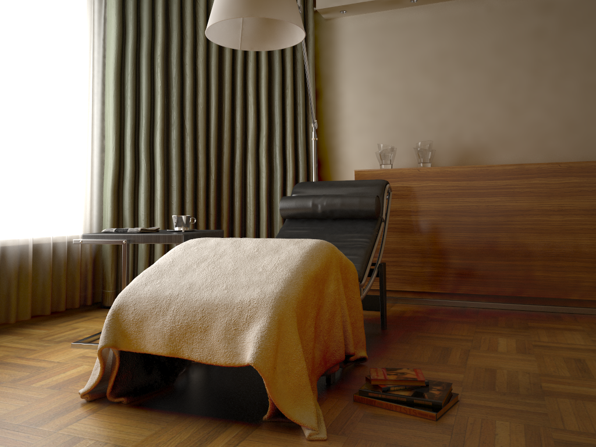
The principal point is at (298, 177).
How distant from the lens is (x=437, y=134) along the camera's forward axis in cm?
380

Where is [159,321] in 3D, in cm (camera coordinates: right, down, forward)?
(-42, 44, 158)

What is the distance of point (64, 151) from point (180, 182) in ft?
2.45

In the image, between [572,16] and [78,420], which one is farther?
[572,16]

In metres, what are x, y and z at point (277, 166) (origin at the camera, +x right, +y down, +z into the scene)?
(-0.15, -0.08, 3.80)

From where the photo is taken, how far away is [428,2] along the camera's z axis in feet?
12.6

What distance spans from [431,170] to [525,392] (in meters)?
1.81

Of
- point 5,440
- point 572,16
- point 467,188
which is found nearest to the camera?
point 5,440

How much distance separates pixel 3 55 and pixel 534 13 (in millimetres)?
3369

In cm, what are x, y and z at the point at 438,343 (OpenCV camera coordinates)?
(65, 77, 239)

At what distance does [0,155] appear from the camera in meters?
2.67

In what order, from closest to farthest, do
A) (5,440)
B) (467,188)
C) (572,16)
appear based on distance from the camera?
(5,440) < (467,188) < (572,16)

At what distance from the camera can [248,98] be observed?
378 centimetres

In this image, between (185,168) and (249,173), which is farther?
(249,173)

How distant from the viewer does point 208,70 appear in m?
3.68

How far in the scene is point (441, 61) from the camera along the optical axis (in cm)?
382

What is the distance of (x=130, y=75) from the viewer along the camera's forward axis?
339 centimetres

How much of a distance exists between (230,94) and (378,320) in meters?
1.88

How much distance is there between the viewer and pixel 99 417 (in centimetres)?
155

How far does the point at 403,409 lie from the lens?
5.14 ft

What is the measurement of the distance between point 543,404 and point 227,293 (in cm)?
106

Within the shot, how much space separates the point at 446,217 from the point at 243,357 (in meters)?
2.20

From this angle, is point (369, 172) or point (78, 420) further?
point (369, 172)
